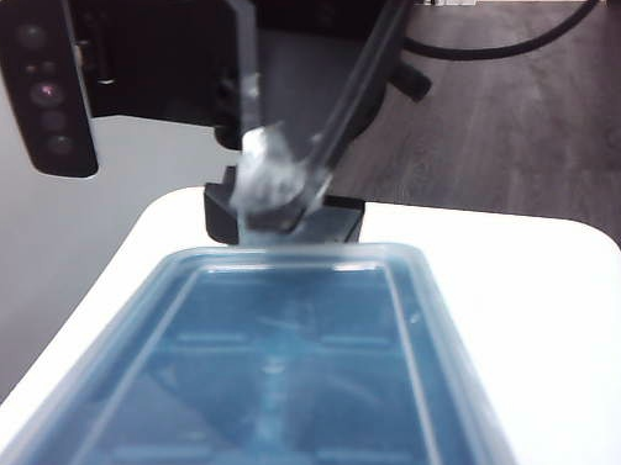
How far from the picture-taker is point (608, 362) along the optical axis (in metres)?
0.384

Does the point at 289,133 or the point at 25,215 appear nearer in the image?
the point at 289,133

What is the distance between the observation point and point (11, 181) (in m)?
0.770

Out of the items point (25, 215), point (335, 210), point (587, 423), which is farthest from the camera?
point (25, 215)

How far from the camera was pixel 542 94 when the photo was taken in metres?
2.300

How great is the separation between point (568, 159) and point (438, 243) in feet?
5.280

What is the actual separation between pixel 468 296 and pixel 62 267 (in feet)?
2.214

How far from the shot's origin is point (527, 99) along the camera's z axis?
228.3cm

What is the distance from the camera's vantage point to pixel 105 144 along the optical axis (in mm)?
921

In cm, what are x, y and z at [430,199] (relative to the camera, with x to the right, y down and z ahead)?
(38.7, -10.8, 180.0)

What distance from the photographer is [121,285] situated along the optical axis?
50.4 centimetres

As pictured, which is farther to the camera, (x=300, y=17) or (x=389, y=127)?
(x=389, y=127)

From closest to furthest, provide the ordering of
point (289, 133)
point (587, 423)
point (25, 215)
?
point (289, 133) → point (587, 423) → point (25, 215)

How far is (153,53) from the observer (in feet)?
0.662

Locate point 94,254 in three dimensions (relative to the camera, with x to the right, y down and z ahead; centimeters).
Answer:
(-35.9, 3.7, 94.6)

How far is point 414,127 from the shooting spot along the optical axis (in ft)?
7.202

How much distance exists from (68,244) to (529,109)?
1.888m

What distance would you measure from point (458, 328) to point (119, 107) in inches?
11.84

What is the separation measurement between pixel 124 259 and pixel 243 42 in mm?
425

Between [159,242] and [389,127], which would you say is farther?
[389,127]

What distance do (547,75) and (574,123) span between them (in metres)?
0.449

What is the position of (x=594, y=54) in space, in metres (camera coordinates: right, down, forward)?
(1.311, -0.821, 2.572)

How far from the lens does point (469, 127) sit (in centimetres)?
214.9
